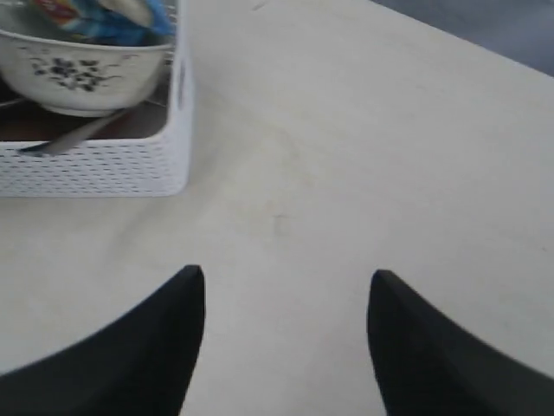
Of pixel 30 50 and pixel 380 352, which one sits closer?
pixel 380 352

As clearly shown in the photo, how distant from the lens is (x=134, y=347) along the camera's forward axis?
7.4 centimetres

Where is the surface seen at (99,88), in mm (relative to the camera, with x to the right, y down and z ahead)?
(-111, -64, 270)

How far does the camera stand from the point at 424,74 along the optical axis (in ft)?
1.33

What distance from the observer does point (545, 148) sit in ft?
1.21

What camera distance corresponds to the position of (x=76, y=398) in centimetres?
5.5

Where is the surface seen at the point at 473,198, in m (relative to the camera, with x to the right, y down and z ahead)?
(0.159, 0.007, 0.346)

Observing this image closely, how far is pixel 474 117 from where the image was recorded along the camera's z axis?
1.257 ft

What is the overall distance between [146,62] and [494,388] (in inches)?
10.37

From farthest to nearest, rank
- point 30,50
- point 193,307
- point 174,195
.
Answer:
point 174,195, point 30,50, point 193,307

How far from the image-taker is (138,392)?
69mm

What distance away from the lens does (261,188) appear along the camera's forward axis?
0.35 meters

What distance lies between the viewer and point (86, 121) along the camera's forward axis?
302 millimetres

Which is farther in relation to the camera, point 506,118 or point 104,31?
point 506,118

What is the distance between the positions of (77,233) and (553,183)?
381 millimetres

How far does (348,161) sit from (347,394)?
0.18m

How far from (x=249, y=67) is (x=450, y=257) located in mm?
243

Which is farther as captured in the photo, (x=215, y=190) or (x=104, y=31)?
(x=215, y=190)

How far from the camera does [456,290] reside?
0.31 metres

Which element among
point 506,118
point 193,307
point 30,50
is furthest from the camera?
point 506,118

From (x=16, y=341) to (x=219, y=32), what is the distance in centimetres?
31.4

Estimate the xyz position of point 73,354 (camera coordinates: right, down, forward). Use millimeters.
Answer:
(-33, 27, 71)

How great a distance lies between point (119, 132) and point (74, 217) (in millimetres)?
82
